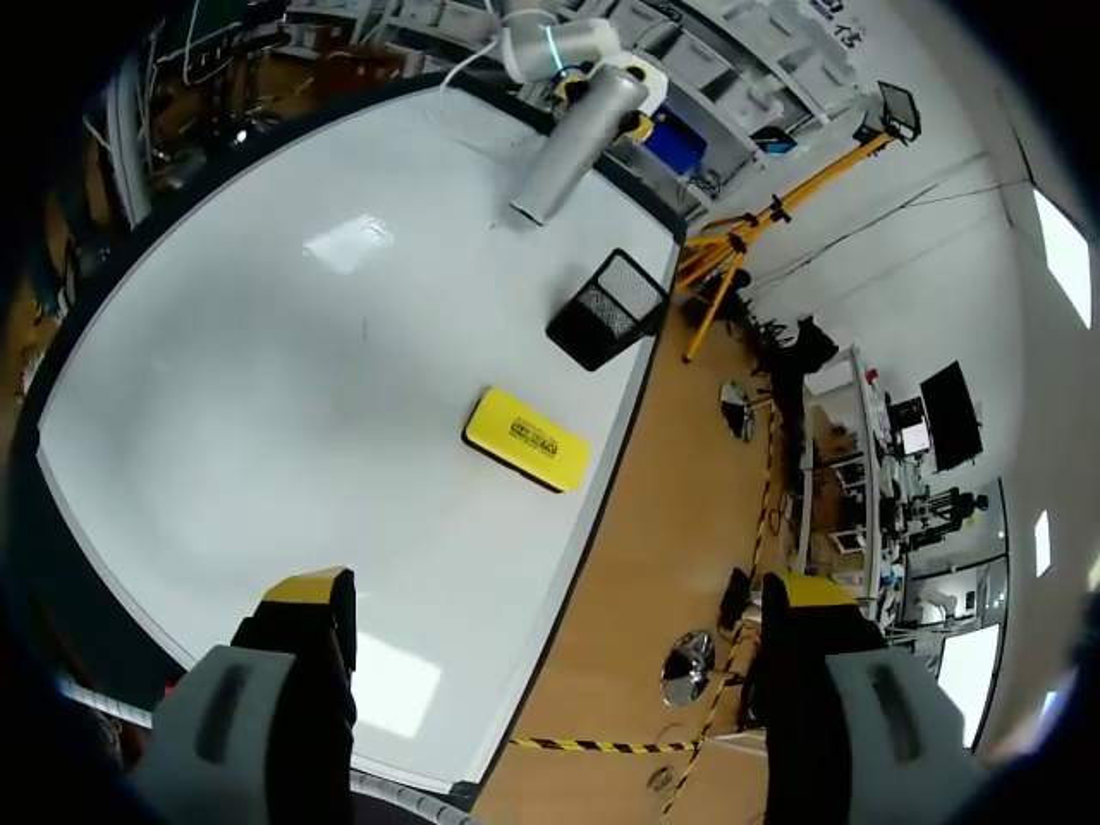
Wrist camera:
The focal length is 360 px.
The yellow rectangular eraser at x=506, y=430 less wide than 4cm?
No
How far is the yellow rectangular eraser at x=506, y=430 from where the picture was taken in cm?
30.0
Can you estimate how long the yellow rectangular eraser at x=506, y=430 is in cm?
10.9
